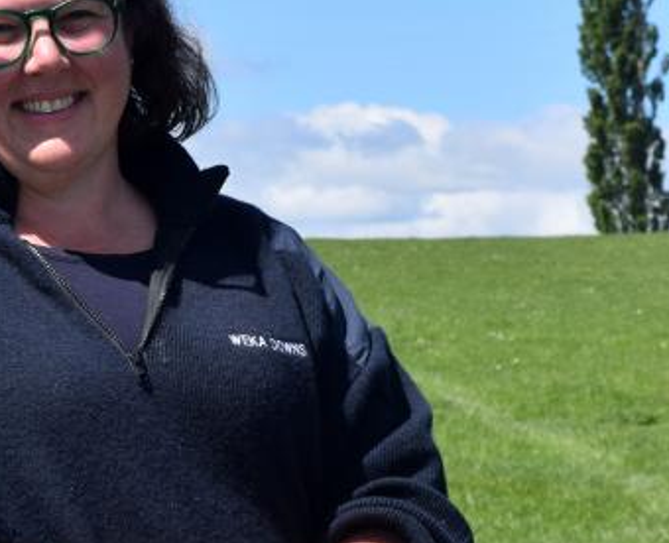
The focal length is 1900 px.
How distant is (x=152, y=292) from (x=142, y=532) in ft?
1.14

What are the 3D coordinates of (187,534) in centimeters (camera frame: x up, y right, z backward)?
(-35, -19, -249)

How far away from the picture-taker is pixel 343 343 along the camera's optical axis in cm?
277

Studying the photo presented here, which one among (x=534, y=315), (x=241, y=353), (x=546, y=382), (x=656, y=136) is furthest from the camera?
(x=656, y=136)

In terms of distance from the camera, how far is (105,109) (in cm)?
273

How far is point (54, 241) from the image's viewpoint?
2689 mm

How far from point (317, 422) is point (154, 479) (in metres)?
0.30

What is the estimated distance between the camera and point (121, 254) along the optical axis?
2702mm

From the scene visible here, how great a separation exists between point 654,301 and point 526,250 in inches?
335

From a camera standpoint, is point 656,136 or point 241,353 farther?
point 656,136

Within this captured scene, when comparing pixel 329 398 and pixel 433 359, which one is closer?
pixel 329 398

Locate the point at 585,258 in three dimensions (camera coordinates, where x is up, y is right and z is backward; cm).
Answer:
(21, 420, -3172)

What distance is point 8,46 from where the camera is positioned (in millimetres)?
2669

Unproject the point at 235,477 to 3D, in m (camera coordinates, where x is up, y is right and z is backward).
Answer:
(-0.28, -0.13, -2.54)

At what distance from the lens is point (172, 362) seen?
2542mm

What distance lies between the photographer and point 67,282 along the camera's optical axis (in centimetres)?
259

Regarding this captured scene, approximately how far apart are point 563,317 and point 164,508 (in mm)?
20671

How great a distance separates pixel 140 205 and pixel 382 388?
0.45 meters

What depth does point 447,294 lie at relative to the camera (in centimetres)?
2638

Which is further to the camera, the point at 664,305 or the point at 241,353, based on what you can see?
the point at 664,305

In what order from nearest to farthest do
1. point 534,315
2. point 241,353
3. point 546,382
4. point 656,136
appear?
point 241,353 → point 546,382 → point 534,315 → point 656,136

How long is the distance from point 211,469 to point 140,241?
1.30 ft

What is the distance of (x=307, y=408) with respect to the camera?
266 centimetres
